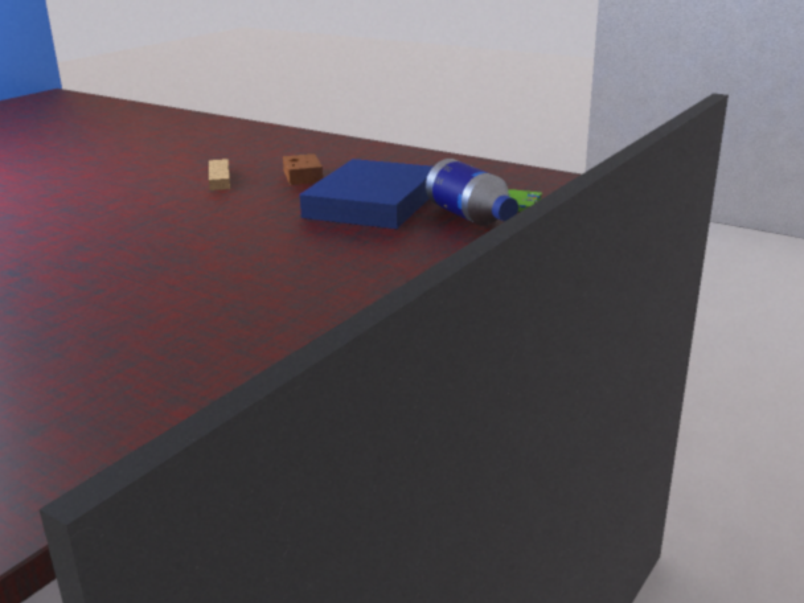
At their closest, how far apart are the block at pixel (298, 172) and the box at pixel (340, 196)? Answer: approx. 3.9 cm
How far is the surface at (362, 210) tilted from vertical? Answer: approx. 0°
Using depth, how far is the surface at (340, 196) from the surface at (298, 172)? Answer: approx. 17.2 cm
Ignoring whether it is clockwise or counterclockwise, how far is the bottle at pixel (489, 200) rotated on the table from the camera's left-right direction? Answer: approx. 58°
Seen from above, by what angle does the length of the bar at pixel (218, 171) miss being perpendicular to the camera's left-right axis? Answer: approx. 11°
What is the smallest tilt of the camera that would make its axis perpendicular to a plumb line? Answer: approx. 25°
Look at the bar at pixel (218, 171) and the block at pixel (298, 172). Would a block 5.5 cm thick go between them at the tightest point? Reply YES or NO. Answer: YES
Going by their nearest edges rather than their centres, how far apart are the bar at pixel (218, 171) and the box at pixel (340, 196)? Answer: approx. 15.3 cm
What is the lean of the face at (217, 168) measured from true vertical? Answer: approx. 90°
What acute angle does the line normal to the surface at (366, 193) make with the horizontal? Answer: approx. 90°
